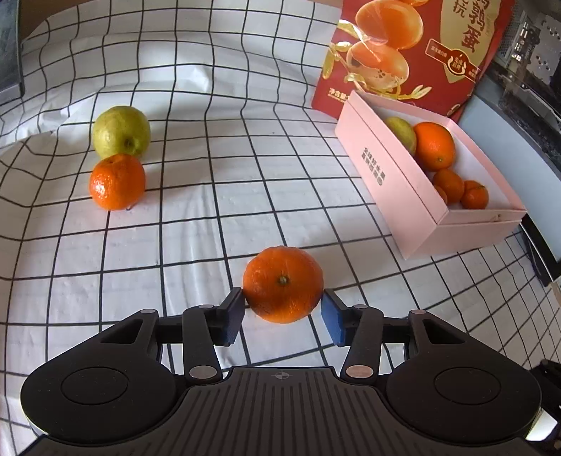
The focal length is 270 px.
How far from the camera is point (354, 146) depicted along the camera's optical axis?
0.943 ft

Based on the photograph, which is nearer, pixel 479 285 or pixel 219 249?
pixel 219 249

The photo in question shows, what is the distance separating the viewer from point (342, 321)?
100 millimetres

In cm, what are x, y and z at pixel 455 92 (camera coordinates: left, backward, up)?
(-26.1, -29.5, 20.3)

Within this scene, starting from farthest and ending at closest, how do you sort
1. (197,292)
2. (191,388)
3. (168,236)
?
1. (168,236)
2. (197,292)
3. (191,388)

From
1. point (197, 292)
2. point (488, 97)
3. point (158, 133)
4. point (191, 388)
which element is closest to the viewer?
point (191, 388)

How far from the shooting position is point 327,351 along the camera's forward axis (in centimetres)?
15.9

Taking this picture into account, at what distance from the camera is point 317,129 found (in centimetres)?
32.9

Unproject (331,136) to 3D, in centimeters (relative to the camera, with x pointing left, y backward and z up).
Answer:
(-6.6, -32.6, 11.8)

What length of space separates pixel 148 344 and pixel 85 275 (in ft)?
0.432

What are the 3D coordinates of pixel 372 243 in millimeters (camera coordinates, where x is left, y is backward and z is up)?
(-81, -225, -13)

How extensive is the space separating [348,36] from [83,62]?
0.340 metres

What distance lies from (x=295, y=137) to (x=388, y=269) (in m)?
0.186

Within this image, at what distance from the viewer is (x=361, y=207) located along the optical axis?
0.250m

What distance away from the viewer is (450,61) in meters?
0.259

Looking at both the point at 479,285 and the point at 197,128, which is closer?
the point at 479,285

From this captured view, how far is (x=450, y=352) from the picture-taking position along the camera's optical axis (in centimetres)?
6.0

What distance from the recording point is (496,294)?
0.217 metres

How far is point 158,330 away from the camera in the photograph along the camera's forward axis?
82mm

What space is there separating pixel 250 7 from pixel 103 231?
325mm

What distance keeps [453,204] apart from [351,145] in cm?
15.2

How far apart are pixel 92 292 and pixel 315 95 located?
1.186 ft
